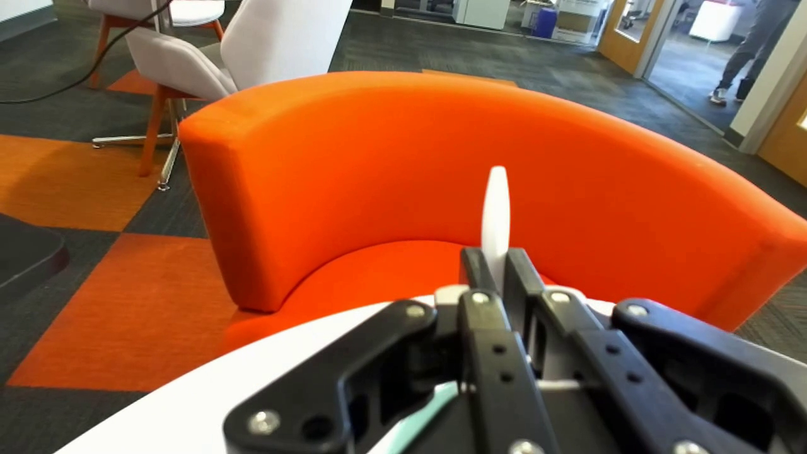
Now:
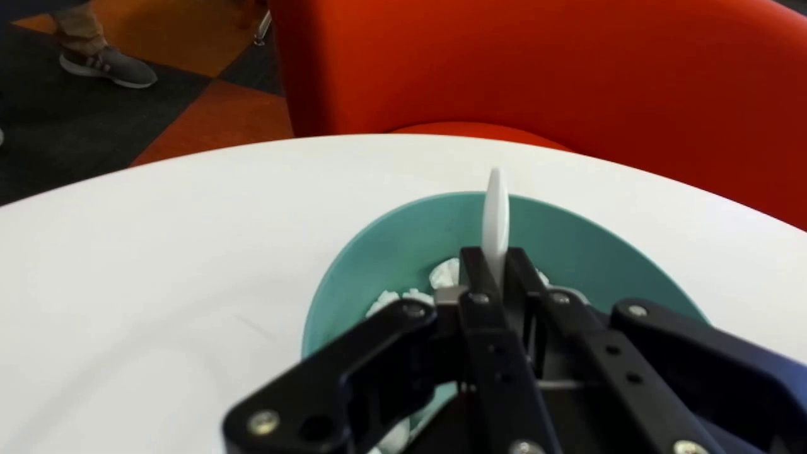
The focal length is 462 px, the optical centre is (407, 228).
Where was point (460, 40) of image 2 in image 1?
[369, 179]
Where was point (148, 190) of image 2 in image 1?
[139, 435]
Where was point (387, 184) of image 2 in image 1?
hidden
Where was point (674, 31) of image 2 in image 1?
[540, 148]
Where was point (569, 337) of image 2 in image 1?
on the gripper
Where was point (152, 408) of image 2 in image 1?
out of view
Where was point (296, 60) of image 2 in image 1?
[224, 229]
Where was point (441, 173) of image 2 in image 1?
hidden
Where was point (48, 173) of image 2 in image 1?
out of view
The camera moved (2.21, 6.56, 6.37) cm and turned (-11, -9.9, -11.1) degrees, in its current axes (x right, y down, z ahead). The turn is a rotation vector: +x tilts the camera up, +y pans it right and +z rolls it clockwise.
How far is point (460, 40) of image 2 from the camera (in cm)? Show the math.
Same point in image 1: (369, 179)
Lens distortion: small
Corrected for the turn = (369, 179) rotated by (11, 9.9, 11.1) degrees = (468, 87)
Shift in y = 87 − 40 = 47 px
Pixels from centre = 87 − 228 = -141 px
Depth = (focal length × move down − pixels from centre × move ahead) ÷ shift = (462 × 6.56 − (-141) × 6.37) ÷ 47 = (3030.72 − (-898.17)) ÷ 47 = 3928.89 ÷ 47 = 83.6 cm
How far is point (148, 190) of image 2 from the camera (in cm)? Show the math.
Same point in image 1: (139, 435)
Lens distortion: small
Corrected for the turn = (139, 435) rotated by (11, 9.9, 11.1) degrees = (226, 284)
Shift in y = 284 − 190 = 94 px
Pixels from centre = 284 − 228 = 56 px
Depth = (focal length × move down − pixels from centre × move ahead) ÷ shift = (462 × 6.56 − 56 × 6.37) ÷ 94 = (3030.72 − 356.72) ÷ 94 = 2674 ÷ 94 = 28.4 cm
